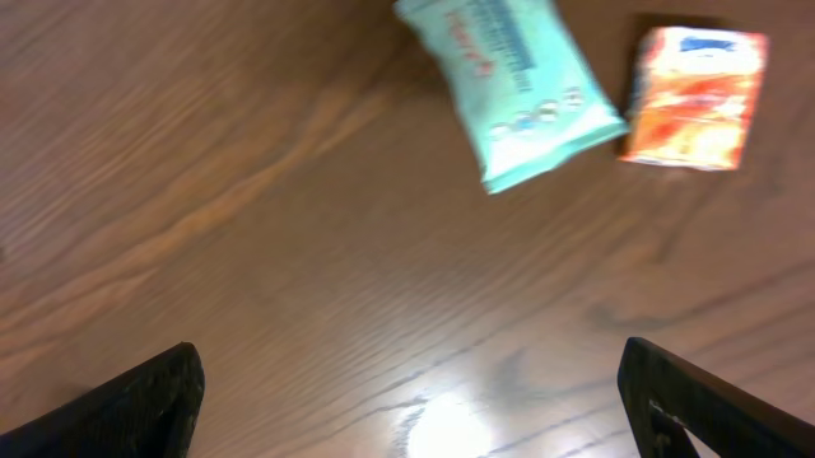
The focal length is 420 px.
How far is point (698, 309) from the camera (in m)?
0.252
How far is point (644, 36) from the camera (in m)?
0.250
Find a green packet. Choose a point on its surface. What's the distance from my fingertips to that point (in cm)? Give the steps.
Where the fingertips would meet: pixel (402, 378), depth ≈ 9.5 cm
Green packet: pixel (539, 115), depth ≈ 23.6 cm
Ahead = object depth - fingertip depth = 23.6 - 9.5 = 14.1 cm
Right of the fingertips ≈ 7.8 cm
Down from the fingertips ≈ -9.9 cm
Distance = √(ahead² + right² + down²) = √(14.1² + 7.8² + (-9.9)²) = 18.9 cm
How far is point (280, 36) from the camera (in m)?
0.281
